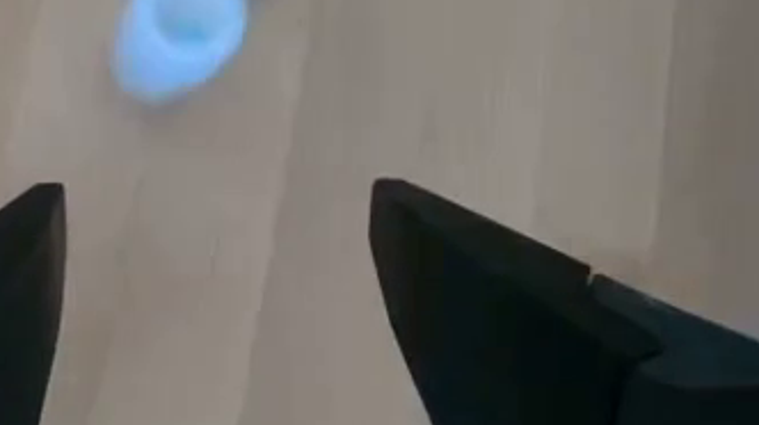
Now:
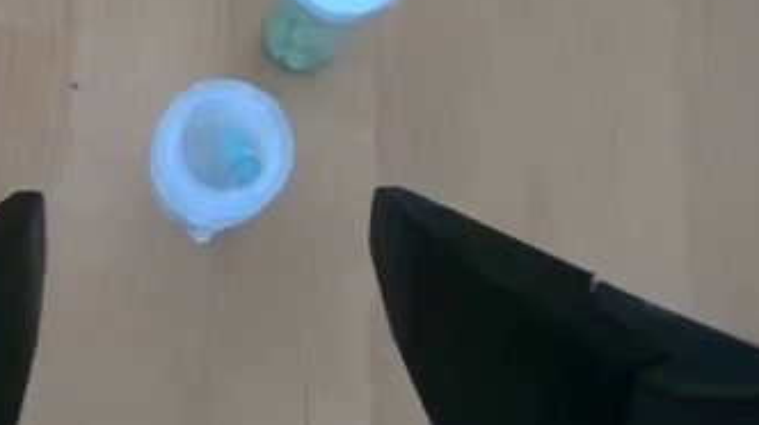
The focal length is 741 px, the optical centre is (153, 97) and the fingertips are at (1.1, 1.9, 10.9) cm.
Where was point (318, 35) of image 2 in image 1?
out of view
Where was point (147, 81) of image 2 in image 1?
out of view
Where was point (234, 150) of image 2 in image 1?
[197, 11]
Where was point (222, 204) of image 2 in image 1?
[180, 58]
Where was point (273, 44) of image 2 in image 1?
out of view
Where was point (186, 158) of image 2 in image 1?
[154, 16]
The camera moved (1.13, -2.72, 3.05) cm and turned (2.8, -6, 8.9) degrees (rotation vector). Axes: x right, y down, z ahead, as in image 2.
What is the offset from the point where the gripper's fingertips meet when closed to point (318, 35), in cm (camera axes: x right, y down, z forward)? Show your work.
Same point in image 1: out of view, so can't triangulate
Depth by eye ≈ 19.0 cm
Right of the camera = (x − centre x) × depth / focal length = (318 − 153) × 19.0 / 741 = 4.2 cm
Down from the camera = (y − centre y) × depth / focal length = (35 − 97) × 19.0 / 741 = -1.6 cm
Offset = (right, down, depth) − fingertips = (4.2, -1.6, 19.0) − (1.1, 1.9, 10.9) = (3.1, -3.5, 8.1) cm
Between the fingers? no
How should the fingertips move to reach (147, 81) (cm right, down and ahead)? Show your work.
Same point in image 1: out of view, so can't triangulate
Depth by eye ≈ 23.0 cm
Right of the camera = (x − centre x) × depth / focal length = (147 − 153) × 23.0 / 741 = -0.2 cm
Down from the camera = (y − centre y) × depth / focal length = (81 − 97) × 23.0 / 741 = -0.5 cm
Offset = (right, down, depth) − fingertips = (-0.2, -0.5, 23.0) − (1.1, 1.9, 10.9) = (-1.3, -2.4, 12.1) cm
Between the fingers? no
